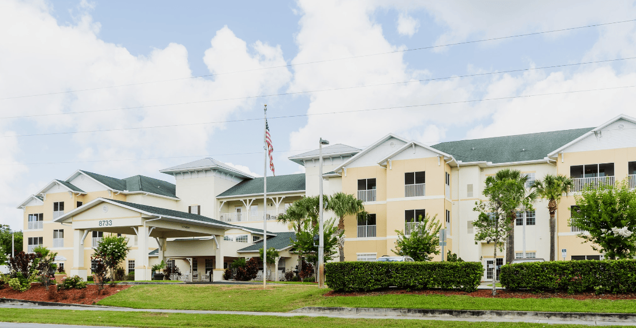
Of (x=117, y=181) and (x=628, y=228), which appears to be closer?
(x=628, y=228)

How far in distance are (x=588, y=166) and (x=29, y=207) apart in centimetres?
5207

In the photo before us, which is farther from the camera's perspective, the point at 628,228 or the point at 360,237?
the point at 360,237

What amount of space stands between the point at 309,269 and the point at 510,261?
14.3m

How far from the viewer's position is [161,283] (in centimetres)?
3341

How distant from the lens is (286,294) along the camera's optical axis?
25969 mm

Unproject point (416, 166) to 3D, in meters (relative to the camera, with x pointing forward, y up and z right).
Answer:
(40.06, -0.14, 6.72)

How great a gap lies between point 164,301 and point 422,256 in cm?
1593

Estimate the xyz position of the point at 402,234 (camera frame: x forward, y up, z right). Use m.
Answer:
(37.59, -4.54, 5.45)

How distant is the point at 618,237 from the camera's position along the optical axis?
25.0 metres

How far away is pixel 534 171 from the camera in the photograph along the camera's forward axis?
3962 centimetres

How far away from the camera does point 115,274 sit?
137 ft

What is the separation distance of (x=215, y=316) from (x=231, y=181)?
38609mm

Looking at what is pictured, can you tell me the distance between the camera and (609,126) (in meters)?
36.0

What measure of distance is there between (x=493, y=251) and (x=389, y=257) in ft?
37.4

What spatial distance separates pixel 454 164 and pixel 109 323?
2733 centimetres

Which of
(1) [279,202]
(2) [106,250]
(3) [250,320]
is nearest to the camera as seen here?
(3) [250,320]

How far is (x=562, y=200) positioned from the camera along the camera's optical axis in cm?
3681

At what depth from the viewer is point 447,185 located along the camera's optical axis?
40.2 meters

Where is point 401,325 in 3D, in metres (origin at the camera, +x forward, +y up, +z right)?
(17.73, -4.89, 2.54)

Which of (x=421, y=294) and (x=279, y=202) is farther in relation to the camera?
(x=279, y=202)

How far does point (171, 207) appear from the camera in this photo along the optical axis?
190ft

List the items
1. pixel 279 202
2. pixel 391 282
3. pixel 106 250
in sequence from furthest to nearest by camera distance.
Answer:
pixel 279 202 > pixel 106 250 > pixel 391 282
